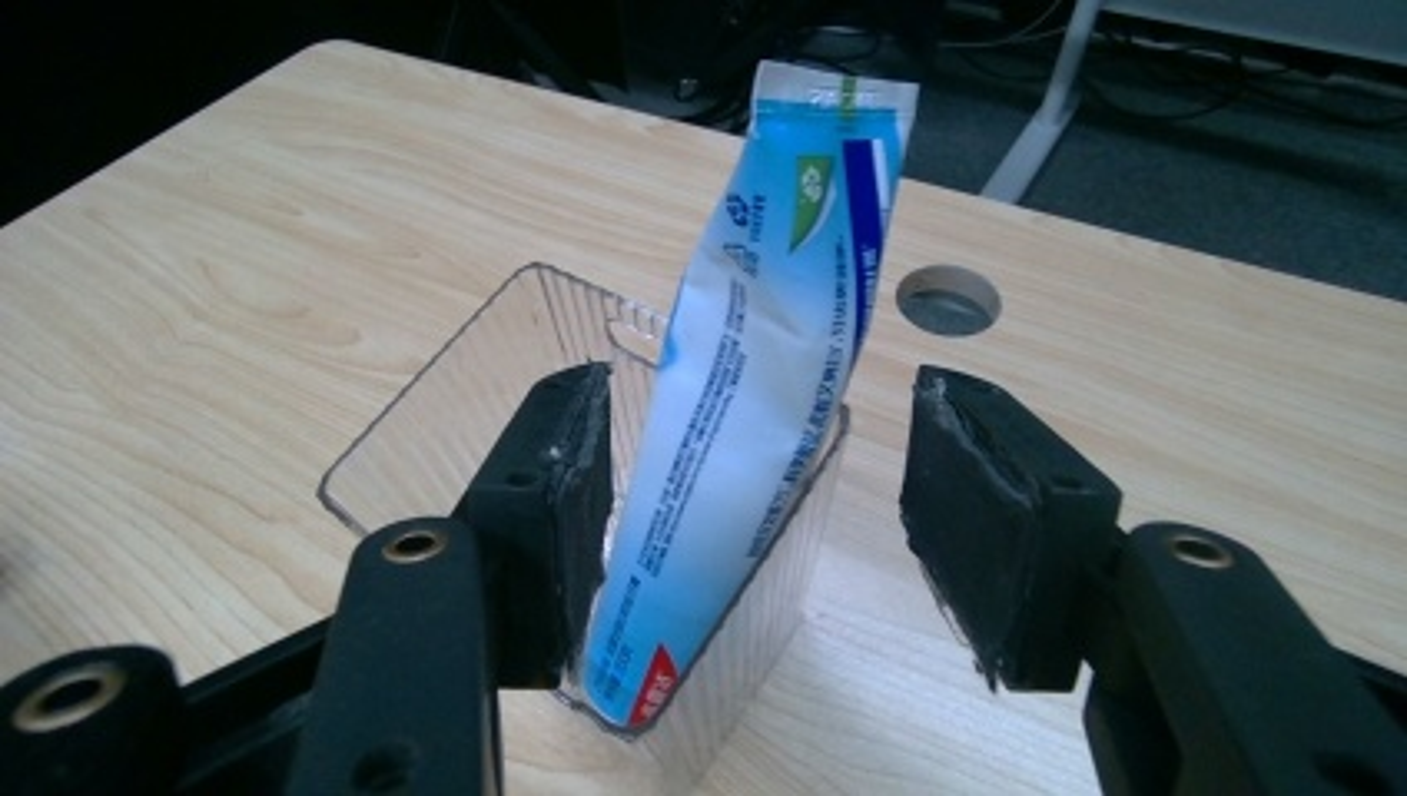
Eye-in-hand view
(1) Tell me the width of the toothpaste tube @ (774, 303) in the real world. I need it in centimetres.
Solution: I'd put it at 4.0 centimetres.
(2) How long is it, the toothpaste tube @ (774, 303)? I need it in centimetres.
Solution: I'd guess 13.4 centimetres.
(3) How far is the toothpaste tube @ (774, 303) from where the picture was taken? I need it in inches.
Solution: Maybe 5.5 inches.
